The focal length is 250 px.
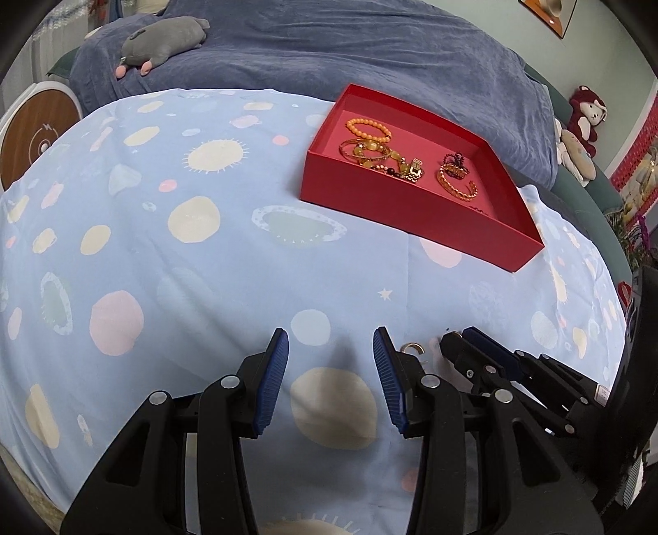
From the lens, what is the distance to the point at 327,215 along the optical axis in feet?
0.682

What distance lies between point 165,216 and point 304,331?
14.6cm

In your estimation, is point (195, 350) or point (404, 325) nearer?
point (195, 350)

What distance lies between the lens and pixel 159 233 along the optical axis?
162 millimetres

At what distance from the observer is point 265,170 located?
225 millimetres

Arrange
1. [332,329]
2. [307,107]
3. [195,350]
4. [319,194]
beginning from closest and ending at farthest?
[195,350] < [332,329] < [319,194] < [307,107]

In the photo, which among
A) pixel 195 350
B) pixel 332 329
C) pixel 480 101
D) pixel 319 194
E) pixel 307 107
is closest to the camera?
pixel 195 350

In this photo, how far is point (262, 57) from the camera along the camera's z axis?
665 mm

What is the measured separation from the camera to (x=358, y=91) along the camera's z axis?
1.028 feet

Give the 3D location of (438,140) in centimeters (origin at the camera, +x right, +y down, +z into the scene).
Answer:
(17.8, -20.7, 35.0)

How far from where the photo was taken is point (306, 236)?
0.628 ft

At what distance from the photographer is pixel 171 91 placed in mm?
319

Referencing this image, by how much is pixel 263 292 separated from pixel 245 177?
0.120 m

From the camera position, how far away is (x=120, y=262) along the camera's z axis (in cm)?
14.2

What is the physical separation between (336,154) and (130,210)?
0.217 meters

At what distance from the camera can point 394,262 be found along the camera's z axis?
0.195 meters

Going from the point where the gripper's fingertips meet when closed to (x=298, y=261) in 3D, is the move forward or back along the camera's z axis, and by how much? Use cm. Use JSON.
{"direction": "forward", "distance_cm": 4.7}

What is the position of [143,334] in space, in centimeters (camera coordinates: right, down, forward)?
(-11.5, 4.1, 12.2)

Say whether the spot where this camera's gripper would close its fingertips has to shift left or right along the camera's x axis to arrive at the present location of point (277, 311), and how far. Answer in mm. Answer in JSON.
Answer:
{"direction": "left", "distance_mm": 32}

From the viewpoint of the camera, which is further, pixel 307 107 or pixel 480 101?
pixel 480 101

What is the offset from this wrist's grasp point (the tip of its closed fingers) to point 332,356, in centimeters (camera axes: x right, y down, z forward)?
(0.2, 1.8, 1.5)

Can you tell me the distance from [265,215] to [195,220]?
57mm

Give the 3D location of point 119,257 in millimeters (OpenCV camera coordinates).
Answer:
(-159, -8, 143)

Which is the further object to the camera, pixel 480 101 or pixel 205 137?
pixel 480 101

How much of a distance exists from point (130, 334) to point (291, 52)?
1080mm

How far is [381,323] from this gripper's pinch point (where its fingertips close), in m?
0.048

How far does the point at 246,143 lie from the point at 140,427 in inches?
10.75
